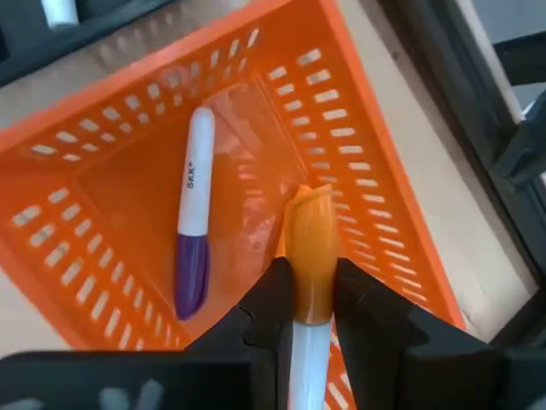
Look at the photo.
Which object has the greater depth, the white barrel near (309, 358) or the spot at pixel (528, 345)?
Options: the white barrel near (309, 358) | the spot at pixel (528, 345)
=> the spot at pixel (528, 345)
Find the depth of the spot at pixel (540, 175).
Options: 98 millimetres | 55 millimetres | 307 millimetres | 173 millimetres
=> 173 millimetres
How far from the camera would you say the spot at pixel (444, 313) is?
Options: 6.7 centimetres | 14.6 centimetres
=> 14.6 centimetres
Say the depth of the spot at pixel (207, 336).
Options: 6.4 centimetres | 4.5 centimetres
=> 6.4 centimetres
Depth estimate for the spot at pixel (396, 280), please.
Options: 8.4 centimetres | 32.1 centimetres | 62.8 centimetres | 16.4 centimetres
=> 16.4 centimetres
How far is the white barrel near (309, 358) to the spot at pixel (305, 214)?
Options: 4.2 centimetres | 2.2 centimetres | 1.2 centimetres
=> 4.2 centimetres
